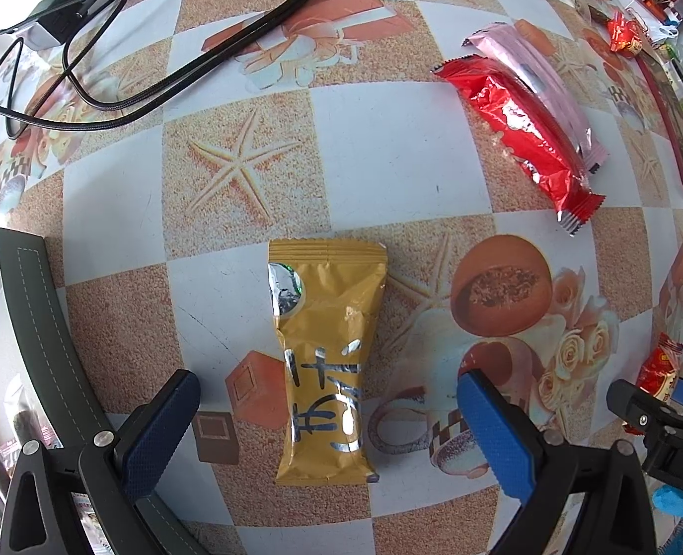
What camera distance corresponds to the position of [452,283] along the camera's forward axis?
0.11 meters

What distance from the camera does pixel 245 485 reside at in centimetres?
10.5

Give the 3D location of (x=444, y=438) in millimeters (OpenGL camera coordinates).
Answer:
(43, -66, -109)

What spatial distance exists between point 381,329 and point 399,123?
0.08 meters

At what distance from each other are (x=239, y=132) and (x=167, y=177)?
35 millimetres

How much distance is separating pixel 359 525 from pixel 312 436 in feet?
0.21

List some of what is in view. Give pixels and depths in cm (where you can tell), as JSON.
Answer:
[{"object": "gold packet", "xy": [326, 360], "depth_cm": 9.3}, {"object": "dark green strap", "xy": [41, 323]}, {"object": "pink bar", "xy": [539, 81], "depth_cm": 10.0}, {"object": "small red candy", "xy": [622, 36]}, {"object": "black cable", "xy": [175, 81]}, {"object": "patterned tablecloth", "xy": [386, 155], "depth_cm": 11.0}]

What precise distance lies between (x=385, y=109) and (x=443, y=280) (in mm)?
72

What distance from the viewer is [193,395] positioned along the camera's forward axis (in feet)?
0.32

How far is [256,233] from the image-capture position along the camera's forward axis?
10.7 cm

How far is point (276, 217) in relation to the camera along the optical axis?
107 millimetres

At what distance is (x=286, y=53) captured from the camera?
4.28 inches

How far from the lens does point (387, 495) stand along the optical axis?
0.11 m

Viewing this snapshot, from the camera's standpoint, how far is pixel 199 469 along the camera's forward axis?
0.341ft

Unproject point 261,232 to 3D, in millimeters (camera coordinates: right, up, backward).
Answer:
(-29, 16, -107)
